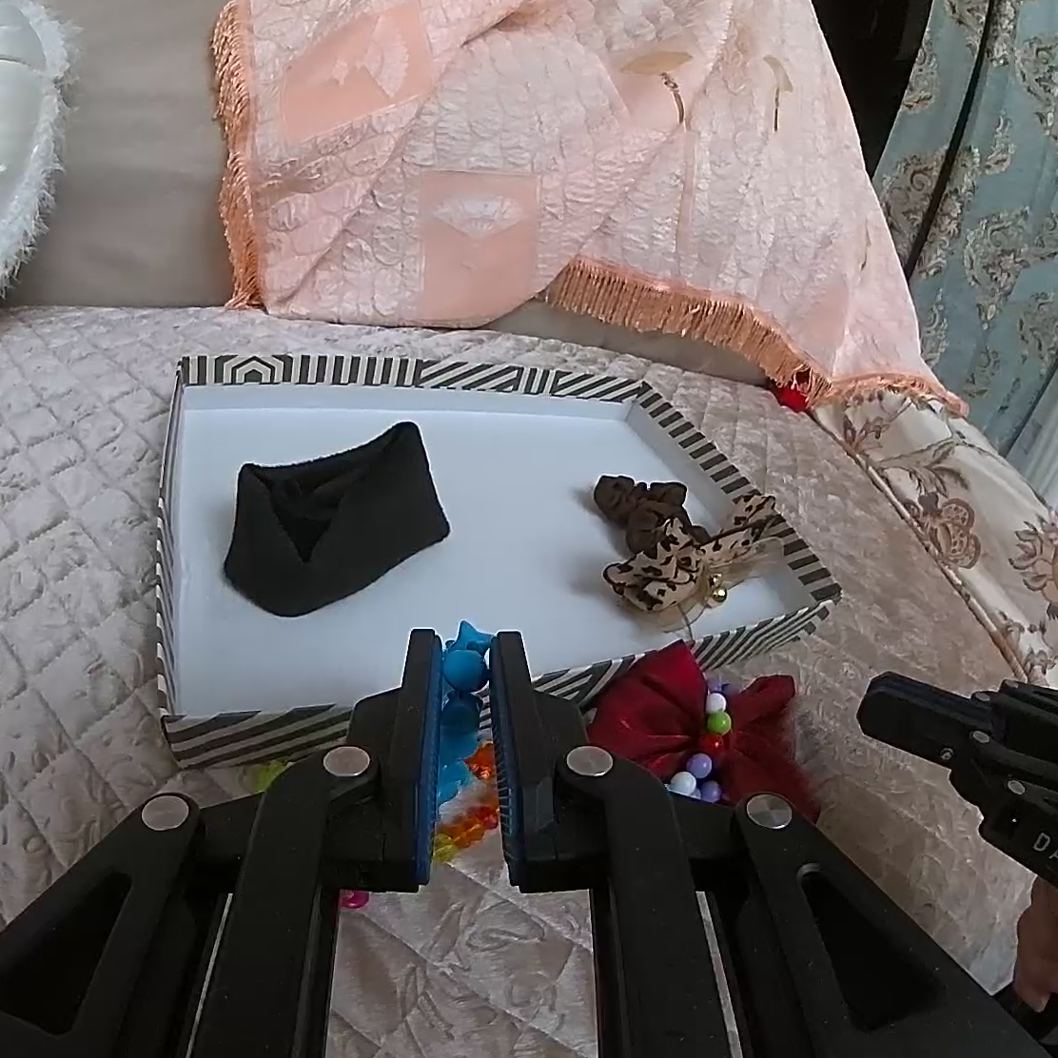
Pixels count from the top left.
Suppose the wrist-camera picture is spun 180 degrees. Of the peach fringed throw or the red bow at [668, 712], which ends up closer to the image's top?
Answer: The red bow
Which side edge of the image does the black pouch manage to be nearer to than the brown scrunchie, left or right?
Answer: Left
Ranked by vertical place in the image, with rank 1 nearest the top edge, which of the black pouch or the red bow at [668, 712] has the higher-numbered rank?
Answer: The red bow
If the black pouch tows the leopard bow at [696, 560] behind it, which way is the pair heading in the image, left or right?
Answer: Left
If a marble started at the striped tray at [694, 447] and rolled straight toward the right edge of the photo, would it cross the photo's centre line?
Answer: No
